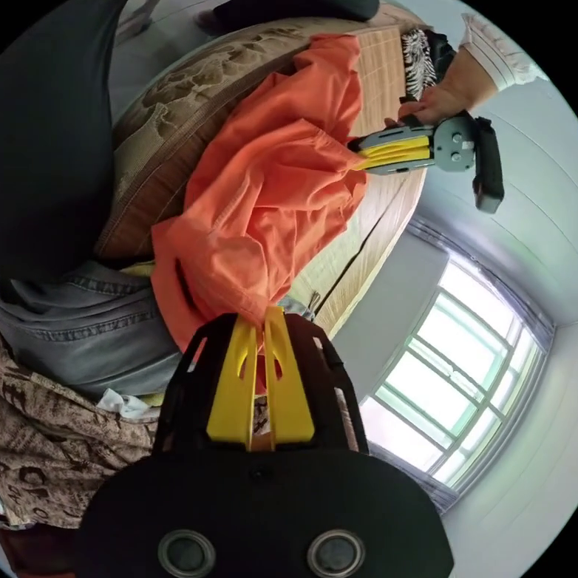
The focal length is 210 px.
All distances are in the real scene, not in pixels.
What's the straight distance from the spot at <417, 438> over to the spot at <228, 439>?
~274.4 cm.
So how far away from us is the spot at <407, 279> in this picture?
~215.0 cm.
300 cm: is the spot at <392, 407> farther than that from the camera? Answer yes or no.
No.
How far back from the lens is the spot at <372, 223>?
~77.6 cm.
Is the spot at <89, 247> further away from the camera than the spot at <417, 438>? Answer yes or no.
No.
